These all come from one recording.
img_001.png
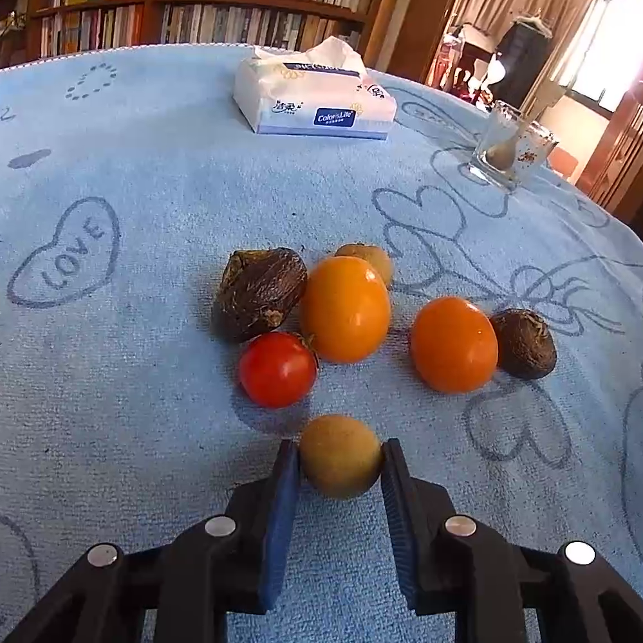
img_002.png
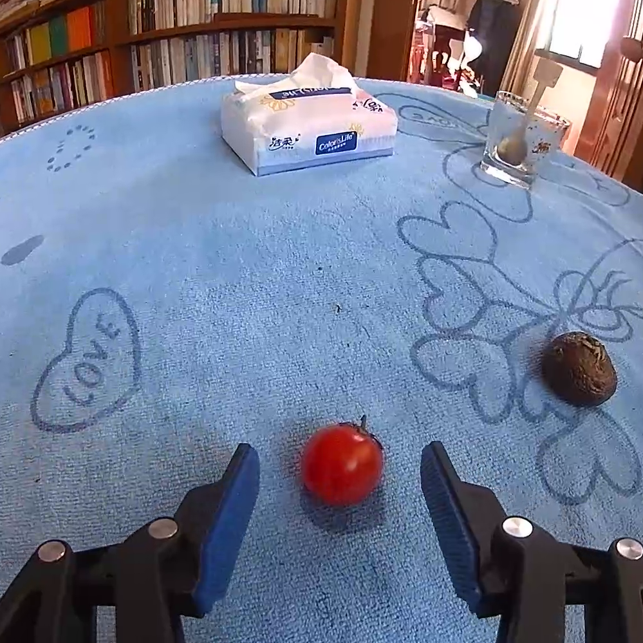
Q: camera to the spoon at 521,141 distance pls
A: I'd estimate 0.284 m.
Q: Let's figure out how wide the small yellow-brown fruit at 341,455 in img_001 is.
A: Close to 0.024 m.
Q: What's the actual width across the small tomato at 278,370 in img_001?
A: The small tomato at 278,370 in img_001: about 0.027 m.
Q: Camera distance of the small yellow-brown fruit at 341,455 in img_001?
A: It's about 0.112 m away.
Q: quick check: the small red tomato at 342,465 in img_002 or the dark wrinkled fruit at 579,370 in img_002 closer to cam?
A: The small red tomato, by the look of it.
